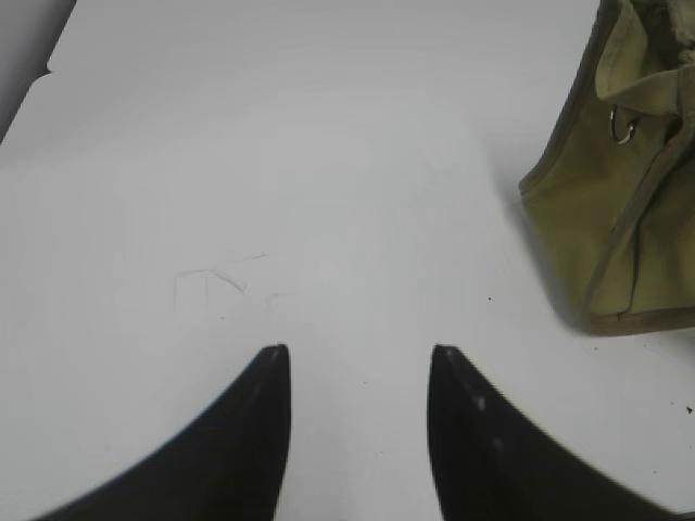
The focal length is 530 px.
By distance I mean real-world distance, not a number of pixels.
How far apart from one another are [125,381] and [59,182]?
0.753 feet

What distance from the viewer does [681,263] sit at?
35.2 centimetres

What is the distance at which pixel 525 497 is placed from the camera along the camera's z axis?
0.214ft

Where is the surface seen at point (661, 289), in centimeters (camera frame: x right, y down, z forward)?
(21.3, 3.1, 36.5)

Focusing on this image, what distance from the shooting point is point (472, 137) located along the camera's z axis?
544 mm

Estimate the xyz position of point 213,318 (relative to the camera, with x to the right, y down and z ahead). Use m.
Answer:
(-0.102, 0.058, 0.406)

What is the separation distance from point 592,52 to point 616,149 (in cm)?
6.2

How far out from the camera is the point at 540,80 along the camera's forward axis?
1.999 feet

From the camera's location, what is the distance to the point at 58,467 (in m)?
0.334

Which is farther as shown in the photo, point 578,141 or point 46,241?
point 46,241

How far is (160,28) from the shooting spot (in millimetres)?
689

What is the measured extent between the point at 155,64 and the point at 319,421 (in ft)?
1.571

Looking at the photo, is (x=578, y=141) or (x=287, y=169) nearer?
(x=578, y=141)

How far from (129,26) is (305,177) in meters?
0.372

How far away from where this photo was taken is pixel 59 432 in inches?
13.71

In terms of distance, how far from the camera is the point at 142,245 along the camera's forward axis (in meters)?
0.452

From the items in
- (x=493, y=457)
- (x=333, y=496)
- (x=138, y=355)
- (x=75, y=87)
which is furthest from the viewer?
(x=75, y=87)
